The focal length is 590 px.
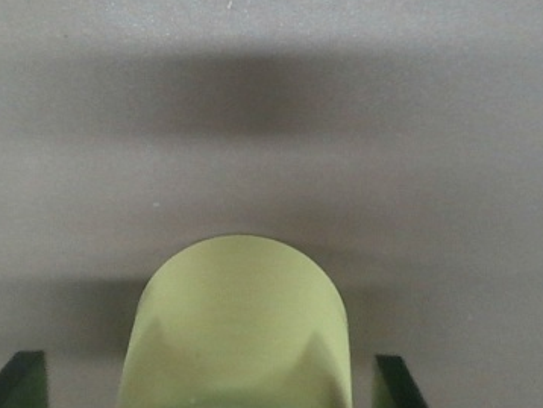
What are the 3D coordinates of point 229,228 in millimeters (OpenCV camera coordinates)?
(-15, 8, 206)

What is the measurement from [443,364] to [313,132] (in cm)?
9.7

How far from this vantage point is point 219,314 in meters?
0.159

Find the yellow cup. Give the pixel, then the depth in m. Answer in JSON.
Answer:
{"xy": [228, 399], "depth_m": 0.130}

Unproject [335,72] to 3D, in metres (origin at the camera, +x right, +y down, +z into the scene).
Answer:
(0.021, -0.044, 0.193)

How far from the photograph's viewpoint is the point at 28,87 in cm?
19.4

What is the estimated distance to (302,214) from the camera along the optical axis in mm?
205

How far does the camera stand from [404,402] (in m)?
0.129

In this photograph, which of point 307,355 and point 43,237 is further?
point 43,237

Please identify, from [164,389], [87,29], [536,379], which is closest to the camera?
[164,389]

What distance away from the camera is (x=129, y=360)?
0.529ft

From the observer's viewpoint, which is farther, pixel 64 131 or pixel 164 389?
pixel 64 131

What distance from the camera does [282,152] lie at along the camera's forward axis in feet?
0.653

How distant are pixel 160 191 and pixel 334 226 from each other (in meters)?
0.062

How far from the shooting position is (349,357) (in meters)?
0.215

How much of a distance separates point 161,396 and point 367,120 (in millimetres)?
110

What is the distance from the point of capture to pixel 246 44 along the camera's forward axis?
0.190 metres

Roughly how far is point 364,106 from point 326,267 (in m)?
0.058
